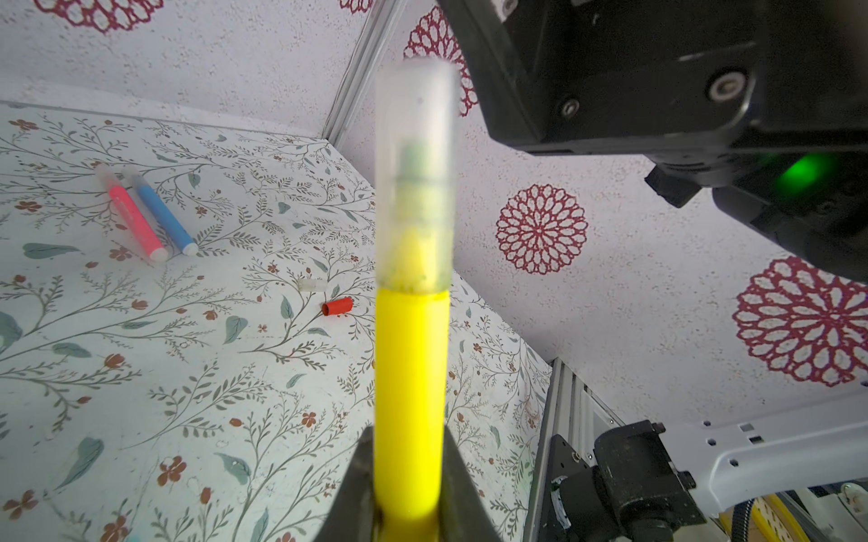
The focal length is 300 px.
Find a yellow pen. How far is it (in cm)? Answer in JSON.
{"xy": [408, 375], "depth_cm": 5.6}
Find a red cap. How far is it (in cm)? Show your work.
Location: (338, 306)
Edge pixels: (321, 312), (353, 303)
Span in pixels = √((353 − 321)² + (312 − 303)²) = 33 px
Real span ≈ 4.2 cm
Depth = focal length × real span ÷ span in pixels = 300 × 4.2 ÷ 33 = 38.2 cm
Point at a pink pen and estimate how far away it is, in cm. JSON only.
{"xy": [134, 218], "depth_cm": 31.5}
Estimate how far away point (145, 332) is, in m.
0.265
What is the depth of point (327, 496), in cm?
25.8
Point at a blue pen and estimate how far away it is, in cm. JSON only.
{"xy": [162, 216], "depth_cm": 33.5}
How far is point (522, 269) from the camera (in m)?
0.646
